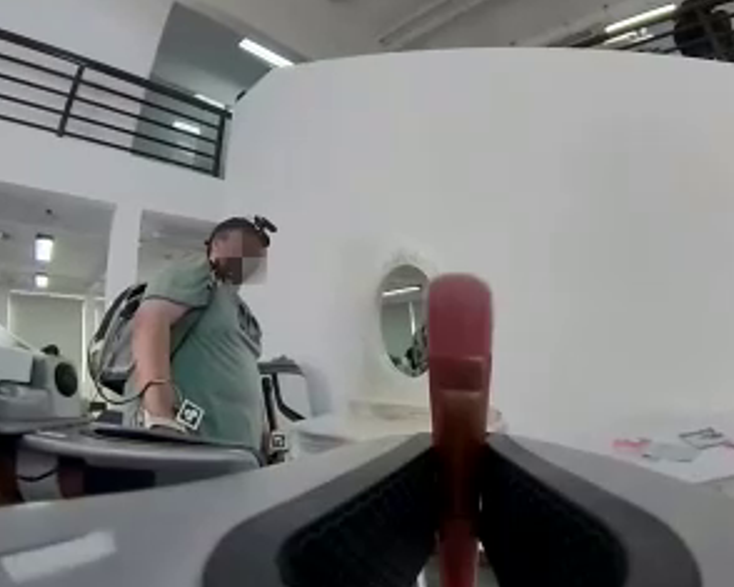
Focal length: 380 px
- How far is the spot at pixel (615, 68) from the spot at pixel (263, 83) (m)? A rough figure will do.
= 3.2
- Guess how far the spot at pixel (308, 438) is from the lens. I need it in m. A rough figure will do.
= 1.8
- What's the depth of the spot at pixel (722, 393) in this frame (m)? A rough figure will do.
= 0.9
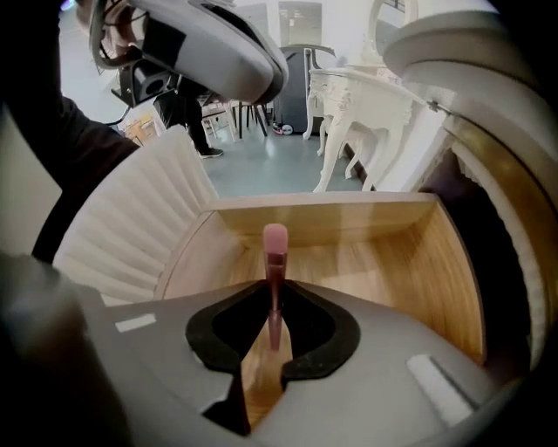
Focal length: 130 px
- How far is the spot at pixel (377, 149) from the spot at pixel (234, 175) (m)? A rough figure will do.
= 1.2
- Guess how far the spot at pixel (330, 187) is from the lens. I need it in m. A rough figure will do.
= 1.0
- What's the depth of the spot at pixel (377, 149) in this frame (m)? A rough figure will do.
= 0.7
